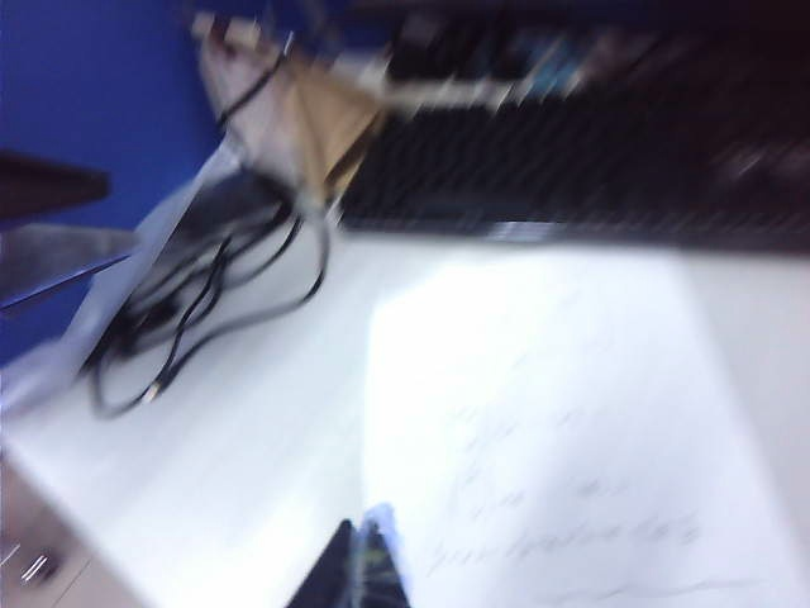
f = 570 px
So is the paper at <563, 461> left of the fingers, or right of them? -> right
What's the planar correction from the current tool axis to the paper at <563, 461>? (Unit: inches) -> right by 3.4 inches, down by 6.1 inches
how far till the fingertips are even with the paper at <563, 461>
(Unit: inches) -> ~6.3 inches
